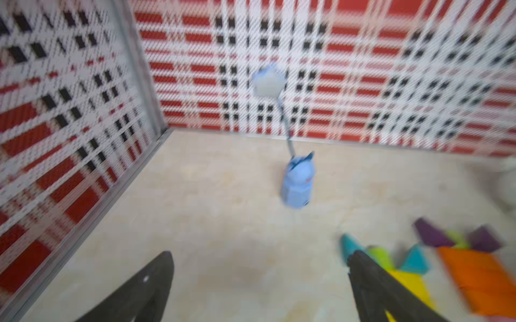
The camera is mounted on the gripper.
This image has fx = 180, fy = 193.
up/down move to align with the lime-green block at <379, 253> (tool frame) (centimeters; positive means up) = -18
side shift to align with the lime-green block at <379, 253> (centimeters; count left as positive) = -20
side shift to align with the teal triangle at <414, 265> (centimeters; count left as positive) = -23
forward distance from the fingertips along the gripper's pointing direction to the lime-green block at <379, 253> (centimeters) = 14
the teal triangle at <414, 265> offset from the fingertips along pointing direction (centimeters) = 11
